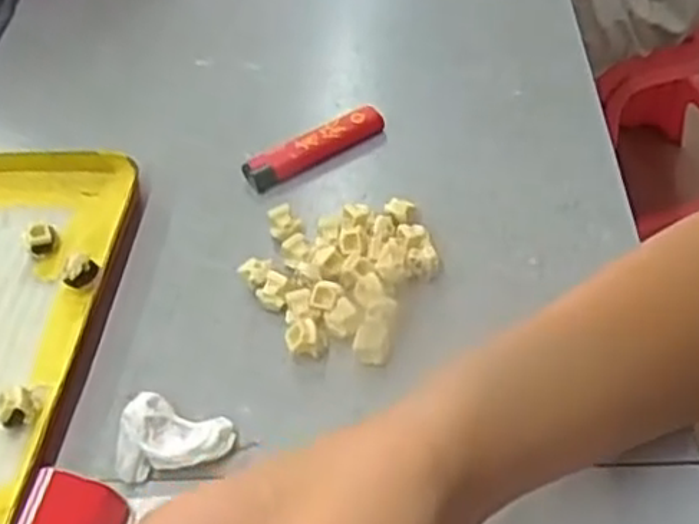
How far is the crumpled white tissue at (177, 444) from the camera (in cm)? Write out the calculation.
Edges: (116, 440), (238, 440)
Actual size ≈ 4.7 cm
Size in pixels = 238 - 116 = 122 px
Focal length ≈ 880 px
Depth = focal length * actual size / size in pixels = 880 * 4.7 / 122 = 33.9 cm
